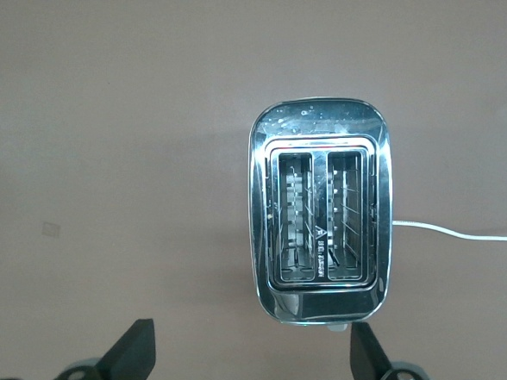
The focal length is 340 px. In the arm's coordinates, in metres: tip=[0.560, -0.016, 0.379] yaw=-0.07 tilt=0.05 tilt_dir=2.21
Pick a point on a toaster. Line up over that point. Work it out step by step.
Toaster: at (319, 233)
Going straight down, the gripper lands at: (273, 249)
Error right in the picture: about 0.050 m
Error up in the picture: about 0.018 m
Picture right, in the arm's axes = (cos(yaw), sin(yaw)) = (cos(-0.07), sin(-0.07)) = (0.998, -0.070)
Picture up, in the arm's axes = (-sin(yaw), cos(yaw)) = (0.070, 0.998)
Move = error right * picture right + error up * picture up = 0.050 * (0.998, -0.070) + 0.018 * (0.070, 0.998) = (0.051, 0.014) m
New position = tip + move = (0.560, -0.016) + (0.051, 0.014) = (0.611, -0.002) m
Length of the move = sqrt(0.051^2 + 0.014^2) = 0.053 m
Lined up before moving (within 0.02 m)? 0.053 >= 0.02, so no
